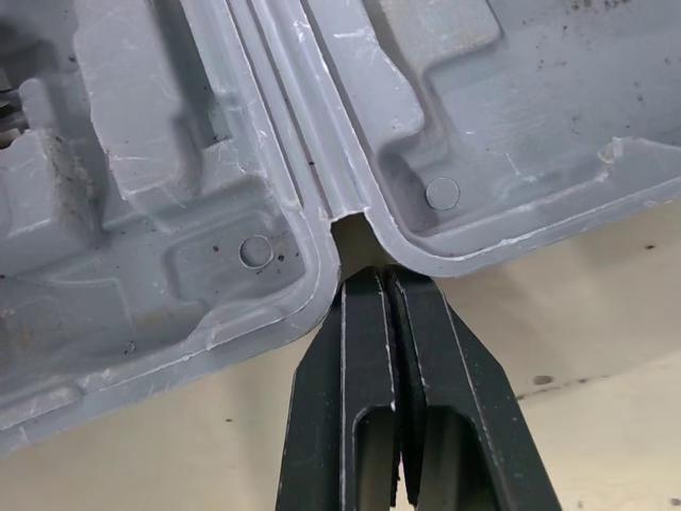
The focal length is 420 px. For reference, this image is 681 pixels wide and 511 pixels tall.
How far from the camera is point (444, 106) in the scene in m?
0.10

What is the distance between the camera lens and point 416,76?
10.3 cm

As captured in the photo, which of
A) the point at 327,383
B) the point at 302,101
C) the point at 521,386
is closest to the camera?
the point at 327,383

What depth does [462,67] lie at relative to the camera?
0.10 metres

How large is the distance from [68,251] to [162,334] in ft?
0.11

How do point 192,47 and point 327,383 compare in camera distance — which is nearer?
point 327,383

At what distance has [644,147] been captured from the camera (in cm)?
8.0

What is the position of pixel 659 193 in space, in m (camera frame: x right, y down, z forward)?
(0.059, -0.011, 0.076)

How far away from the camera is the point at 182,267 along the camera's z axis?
0.350 feet

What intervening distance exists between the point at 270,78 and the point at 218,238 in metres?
0.04

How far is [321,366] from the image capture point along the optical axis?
0.07 m

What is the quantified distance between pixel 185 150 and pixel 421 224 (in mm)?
58

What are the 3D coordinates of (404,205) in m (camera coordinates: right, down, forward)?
(0.015, -0.011, 0.097)

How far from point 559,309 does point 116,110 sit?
0.12 meters

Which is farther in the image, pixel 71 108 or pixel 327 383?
pixel 71 108

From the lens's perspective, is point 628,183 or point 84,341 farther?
point 84,341

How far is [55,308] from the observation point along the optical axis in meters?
0.11

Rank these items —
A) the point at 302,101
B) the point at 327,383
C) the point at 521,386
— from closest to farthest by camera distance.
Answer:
the point at 327,383
the point at 302,101
the point at 521,386

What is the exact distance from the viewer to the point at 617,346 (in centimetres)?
11.0

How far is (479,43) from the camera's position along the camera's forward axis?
0.335ft

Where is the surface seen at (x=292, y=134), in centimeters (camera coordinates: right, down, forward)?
(-1.0, -2.5, 8.7)

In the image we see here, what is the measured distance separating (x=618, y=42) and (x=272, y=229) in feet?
0.32

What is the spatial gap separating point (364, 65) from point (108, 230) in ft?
0.26
